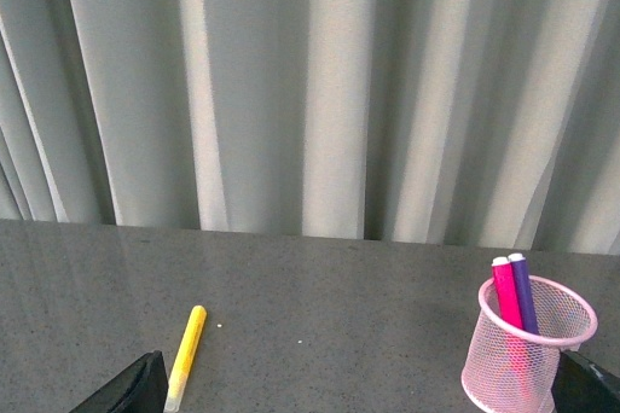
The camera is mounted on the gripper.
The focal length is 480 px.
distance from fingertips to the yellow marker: 36.5 cm
